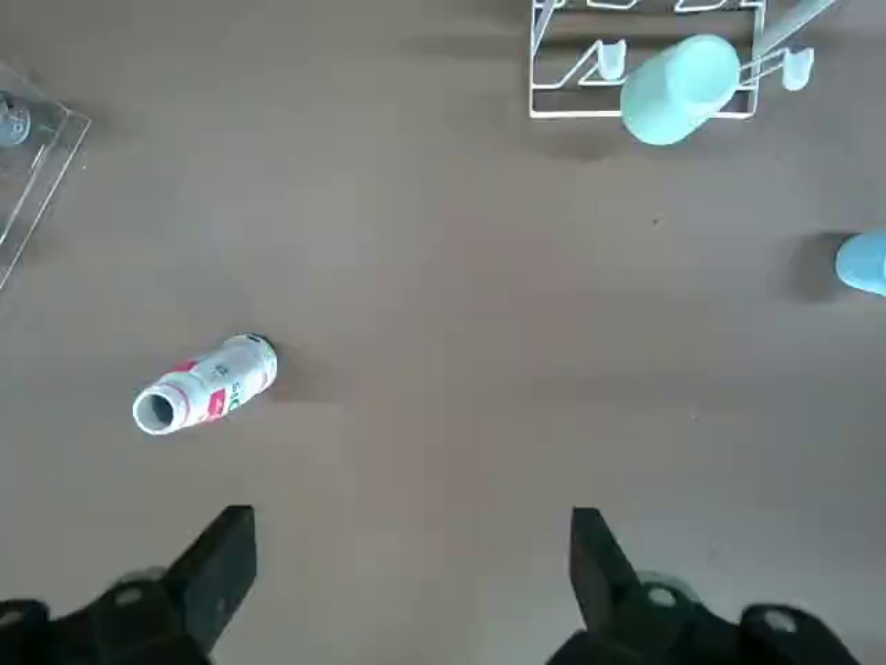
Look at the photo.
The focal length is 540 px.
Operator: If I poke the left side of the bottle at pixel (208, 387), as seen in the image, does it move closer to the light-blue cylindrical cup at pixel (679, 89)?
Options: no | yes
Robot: yes
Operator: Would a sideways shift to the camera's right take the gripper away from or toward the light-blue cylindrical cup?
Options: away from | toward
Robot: toward
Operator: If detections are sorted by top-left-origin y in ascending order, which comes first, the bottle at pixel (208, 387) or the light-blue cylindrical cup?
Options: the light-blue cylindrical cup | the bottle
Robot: the light-blue cylindrical cup
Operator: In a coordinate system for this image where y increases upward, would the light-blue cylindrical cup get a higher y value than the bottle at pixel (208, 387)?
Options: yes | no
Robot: yes
